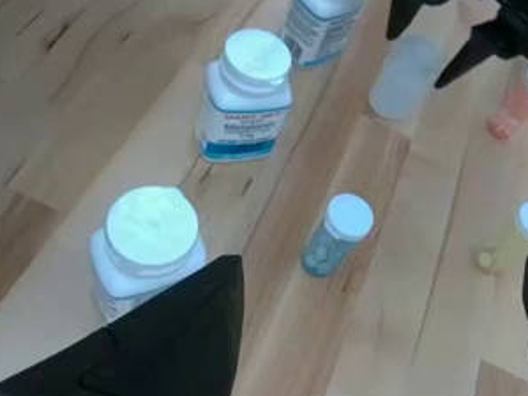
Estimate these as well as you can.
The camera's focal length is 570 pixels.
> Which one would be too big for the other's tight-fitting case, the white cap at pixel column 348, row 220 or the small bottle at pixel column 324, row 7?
the small bottle
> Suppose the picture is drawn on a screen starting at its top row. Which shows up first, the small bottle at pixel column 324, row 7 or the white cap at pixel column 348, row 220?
the small bottle
